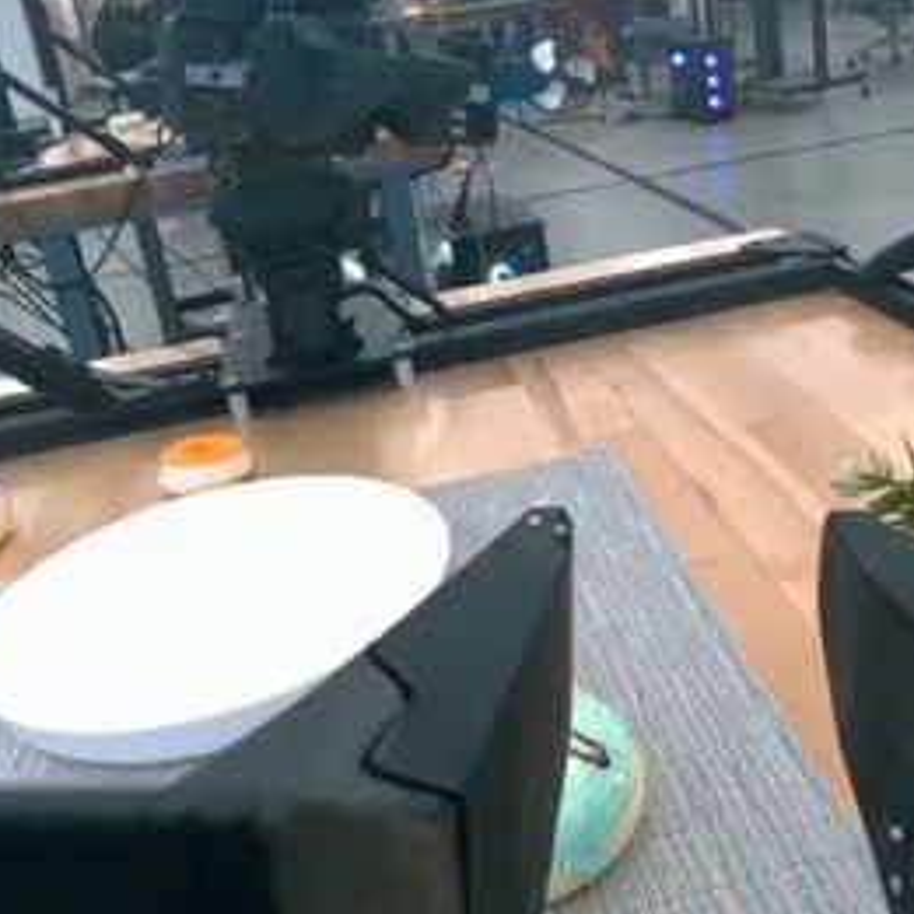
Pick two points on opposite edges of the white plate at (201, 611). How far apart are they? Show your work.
Physical span ≈ 19.5 cm
Opposite edges: (3, 718), (429, 505)
Span in pixels = √((429 − 3)² + (718 − 505)²) = 476 px
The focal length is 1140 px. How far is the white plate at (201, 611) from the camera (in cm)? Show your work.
Distance from the camera = focal length × physical span / span in pixels = 1140 × 19.5 / 476 = 46.7 cm
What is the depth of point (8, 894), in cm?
3.5
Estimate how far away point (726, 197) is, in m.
3.739
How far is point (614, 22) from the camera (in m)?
4.307
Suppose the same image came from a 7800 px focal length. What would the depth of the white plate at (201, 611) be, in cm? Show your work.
Distance from the camera = focal length × physical span / span in pixels = 7800 × 19.5 / 476 = 319.5 cm
